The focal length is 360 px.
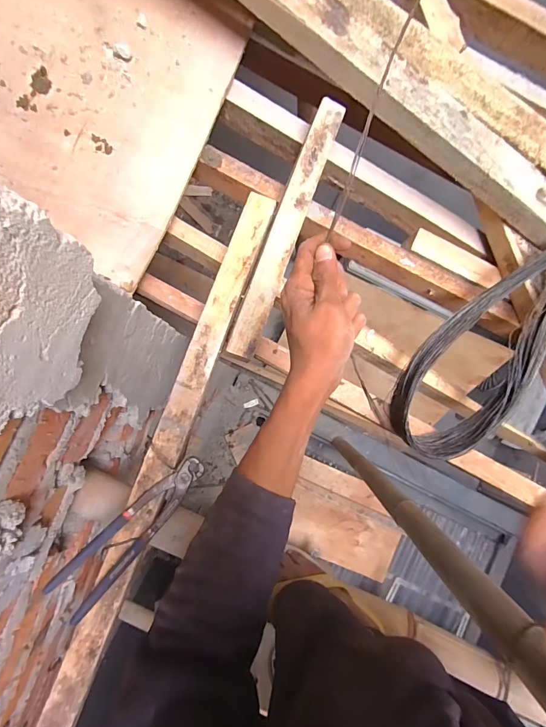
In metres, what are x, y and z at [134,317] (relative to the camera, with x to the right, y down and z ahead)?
(-0.145, -0.047, 0.372)

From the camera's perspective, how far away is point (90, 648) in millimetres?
399

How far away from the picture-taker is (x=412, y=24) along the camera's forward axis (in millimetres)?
468

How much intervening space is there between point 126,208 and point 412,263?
16.26 inches

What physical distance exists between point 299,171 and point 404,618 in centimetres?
64.3

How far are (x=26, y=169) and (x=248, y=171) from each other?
11.66 inches

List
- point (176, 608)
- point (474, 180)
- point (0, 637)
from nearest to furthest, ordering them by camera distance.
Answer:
point (176, 608) < point (0, 637) < point (474, 180)

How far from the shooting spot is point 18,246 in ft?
0.509

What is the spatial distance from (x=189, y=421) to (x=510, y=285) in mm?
449

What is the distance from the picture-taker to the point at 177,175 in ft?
1.639

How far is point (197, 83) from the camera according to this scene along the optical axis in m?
0.515

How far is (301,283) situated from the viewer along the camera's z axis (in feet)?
0.931

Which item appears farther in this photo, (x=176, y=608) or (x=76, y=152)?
(x=76, y=152)

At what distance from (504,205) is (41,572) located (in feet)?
2.482

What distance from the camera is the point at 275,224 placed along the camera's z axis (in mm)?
461

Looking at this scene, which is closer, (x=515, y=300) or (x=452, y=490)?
(x=515, y=300)

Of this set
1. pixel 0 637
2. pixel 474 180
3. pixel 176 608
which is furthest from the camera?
pixel 474 180

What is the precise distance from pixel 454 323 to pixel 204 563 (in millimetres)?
415

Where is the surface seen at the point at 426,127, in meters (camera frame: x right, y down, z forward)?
(0.194, -0.298, 0.460)

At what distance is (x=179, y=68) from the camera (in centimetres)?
51.6

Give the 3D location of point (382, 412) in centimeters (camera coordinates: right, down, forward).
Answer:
(16.0, 7.3, 52.0)

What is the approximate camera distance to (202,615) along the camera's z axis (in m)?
0.245

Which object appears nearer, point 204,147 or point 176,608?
point 176,608
